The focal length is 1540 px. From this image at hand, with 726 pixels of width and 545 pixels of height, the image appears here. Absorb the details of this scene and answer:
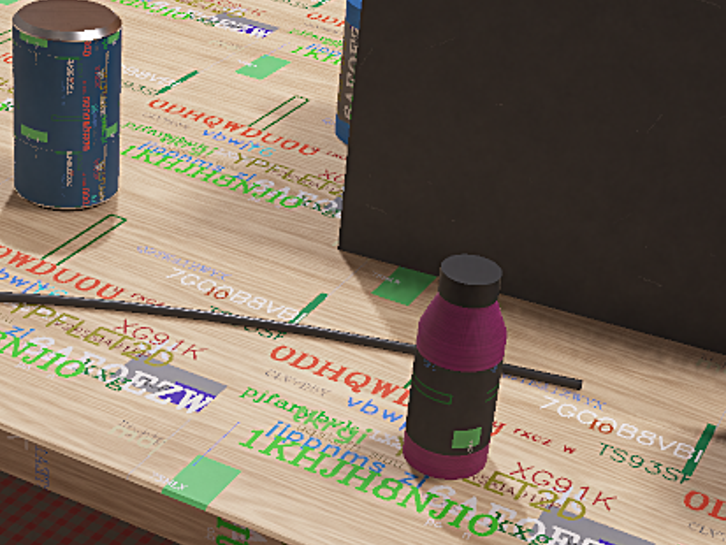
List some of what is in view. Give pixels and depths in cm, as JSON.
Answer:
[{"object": "can", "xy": [65, 102], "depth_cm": 94.9}]

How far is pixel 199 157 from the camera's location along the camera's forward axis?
1.078 metres

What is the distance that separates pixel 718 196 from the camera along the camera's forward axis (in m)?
0.869

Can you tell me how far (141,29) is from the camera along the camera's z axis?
1276mm

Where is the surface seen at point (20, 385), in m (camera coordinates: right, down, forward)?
(-0.179, 0.059, 0.821)

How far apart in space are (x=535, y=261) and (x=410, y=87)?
130mm

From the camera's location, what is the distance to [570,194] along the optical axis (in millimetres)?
903

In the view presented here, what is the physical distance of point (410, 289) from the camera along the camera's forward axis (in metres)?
0.946

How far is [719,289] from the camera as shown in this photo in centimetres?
89.4

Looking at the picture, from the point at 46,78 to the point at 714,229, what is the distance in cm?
40.9

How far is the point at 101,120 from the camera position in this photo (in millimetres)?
967

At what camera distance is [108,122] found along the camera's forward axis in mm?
973

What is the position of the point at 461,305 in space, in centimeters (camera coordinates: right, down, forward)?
(4.7, 1.6, 74.0)

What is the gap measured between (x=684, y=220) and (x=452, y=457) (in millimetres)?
216
